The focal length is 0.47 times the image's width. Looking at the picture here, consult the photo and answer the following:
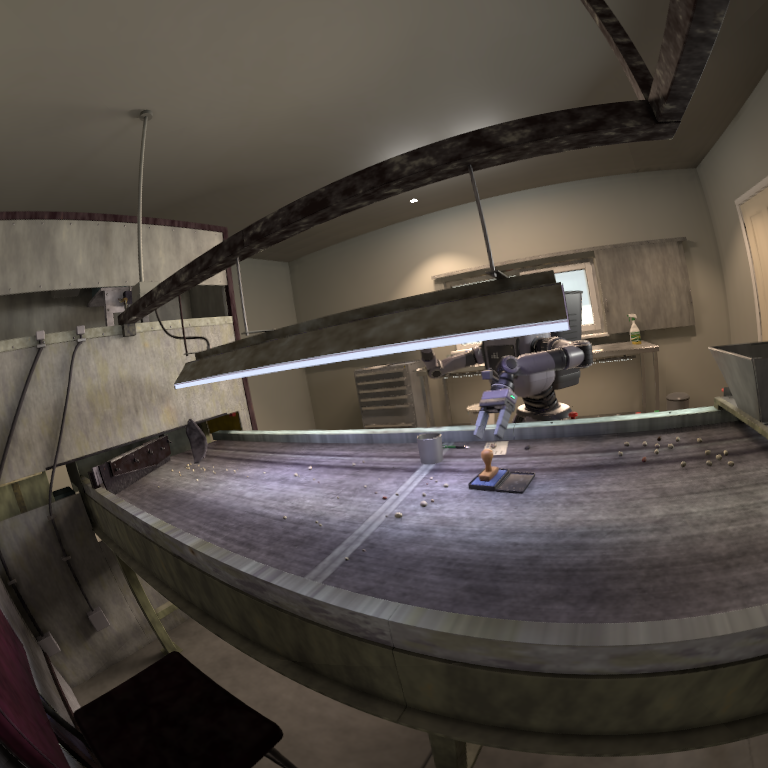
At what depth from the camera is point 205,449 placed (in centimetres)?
156.8

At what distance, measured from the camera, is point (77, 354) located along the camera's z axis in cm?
115.7

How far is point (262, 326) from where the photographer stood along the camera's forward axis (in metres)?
4.323

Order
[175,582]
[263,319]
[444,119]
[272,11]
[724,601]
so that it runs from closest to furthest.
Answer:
[724,601]
[175,582]
[272,11]
[444,119]
[263,319]

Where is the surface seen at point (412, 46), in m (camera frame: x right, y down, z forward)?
(0.133, -1.571, 1.147)

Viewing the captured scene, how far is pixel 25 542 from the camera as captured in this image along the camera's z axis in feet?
2.700

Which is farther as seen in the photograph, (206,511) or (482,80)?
(482,80)

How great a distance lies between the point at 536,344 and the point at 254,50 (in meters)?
1.796

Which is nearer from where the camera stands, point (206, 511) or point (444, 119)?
point (206, 511)

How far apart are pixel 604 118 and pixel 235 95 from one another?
67.84 inches

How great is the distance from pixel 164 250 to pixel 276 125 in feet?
3.159

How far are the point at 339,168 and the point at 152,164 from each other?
1.361 m

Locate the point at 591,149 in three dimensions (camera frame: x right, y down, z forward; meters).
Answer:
(1.726, -1.951, 2.195)

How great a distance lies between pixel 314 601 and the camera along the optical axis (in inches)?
17.28

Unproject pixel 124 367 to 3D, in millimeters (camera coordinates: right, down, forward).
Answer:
(-1203, -76, 1365)

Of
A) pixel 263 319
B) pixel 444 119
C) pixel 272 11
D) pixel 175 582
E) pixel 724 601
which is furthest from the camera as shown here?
pixel 263 319

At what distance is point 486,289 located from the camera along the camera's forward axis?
0.703 m

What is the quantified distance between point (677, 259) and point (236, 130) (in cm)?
377.8

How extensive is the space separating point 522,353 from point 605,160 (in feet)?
8.352

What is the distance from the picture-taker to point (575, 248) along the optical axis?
3.054 metres

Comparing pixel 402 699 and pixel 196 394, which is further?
pixel 196 394

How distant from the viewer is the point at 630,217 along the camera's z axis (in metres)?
2.700

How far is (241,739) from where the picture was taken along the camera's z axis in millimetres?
429
